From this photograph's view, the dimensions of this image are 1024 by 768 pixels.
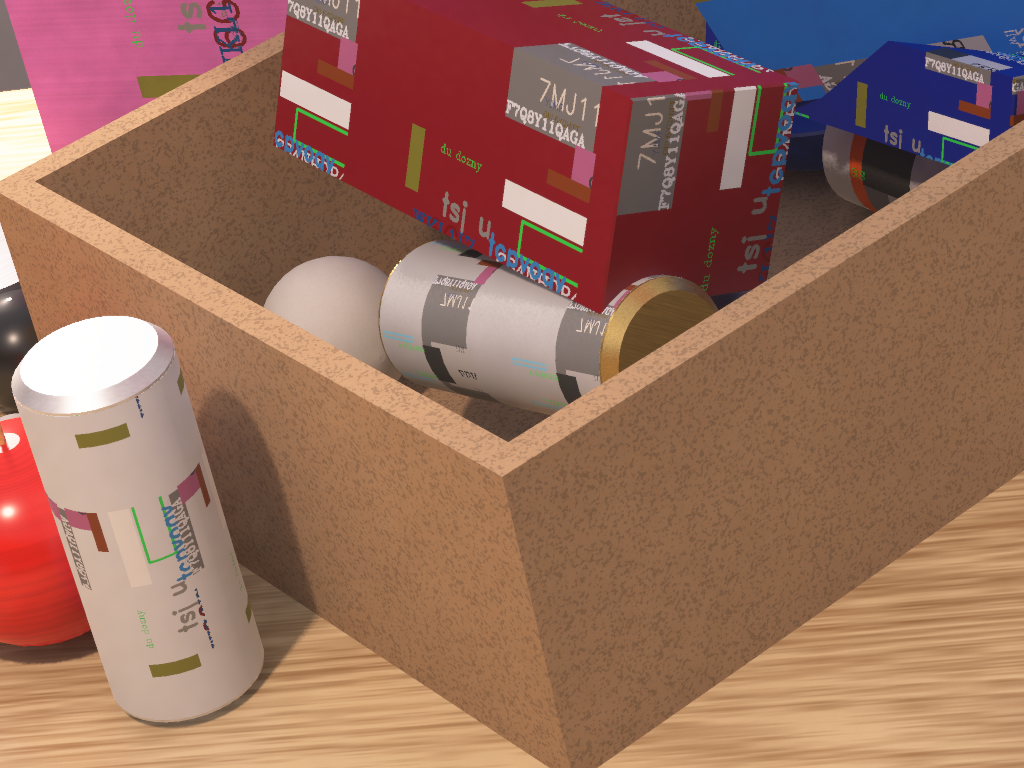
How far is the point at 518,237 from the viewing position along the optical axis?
104.8 cm

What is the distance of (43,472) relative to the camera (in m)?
1.012

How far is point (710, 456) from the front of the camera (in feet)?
3.233

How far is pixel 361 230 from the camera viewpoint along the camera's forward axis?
1.246 meters

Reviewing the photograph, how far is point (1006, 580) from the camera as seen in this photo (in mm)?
1040

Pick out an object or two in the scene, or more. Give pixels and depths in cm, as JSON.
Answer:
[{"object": "can", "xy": [520, 328], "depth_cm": 105.0}]

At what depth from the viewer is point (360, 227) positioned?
1.245 m

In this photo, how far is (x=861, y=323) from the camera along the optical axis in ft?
3.312

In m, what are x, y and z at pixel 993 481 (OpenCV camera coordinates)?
(0.164, 0.033, 1.079)

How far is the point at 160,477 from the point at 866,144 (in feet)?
1.104

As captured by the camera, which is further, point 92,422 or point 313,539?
point 313,539

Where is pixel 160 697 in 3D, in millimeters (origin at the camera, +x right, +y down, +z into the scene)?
(-116, 104, 1049)

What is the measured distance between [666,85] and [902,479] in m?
0.153

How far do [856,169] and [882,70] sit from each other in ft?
0.314

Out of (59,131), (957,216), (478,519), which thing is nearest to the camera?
(478,519)

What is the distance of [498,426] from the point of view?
1.166 m

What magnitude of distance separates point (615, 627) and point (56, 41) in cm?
49.6

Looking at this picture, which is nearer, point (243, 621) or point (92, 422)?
point (92, 422)
